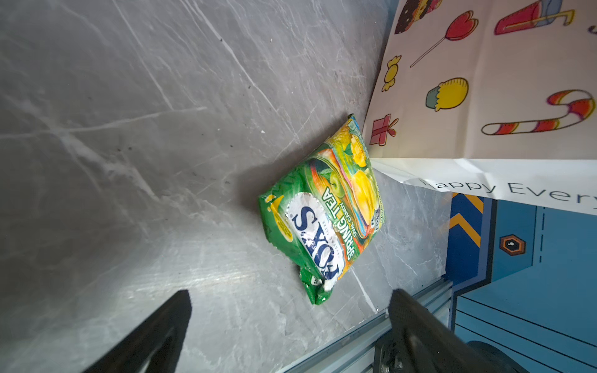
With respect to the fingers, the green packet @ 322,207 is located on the right.
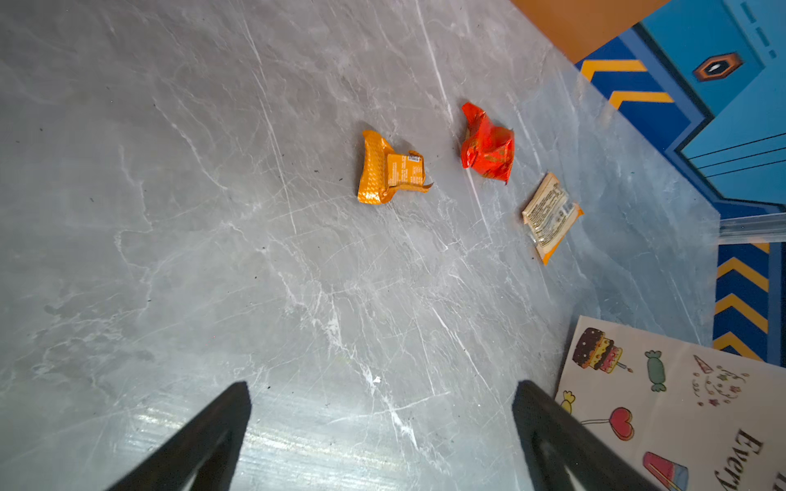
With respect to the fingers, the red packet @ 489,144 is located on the right.
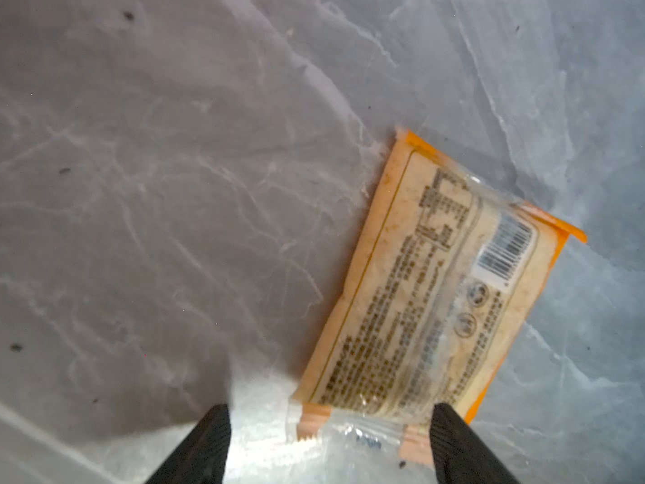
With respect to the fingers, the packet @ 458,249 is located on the right.
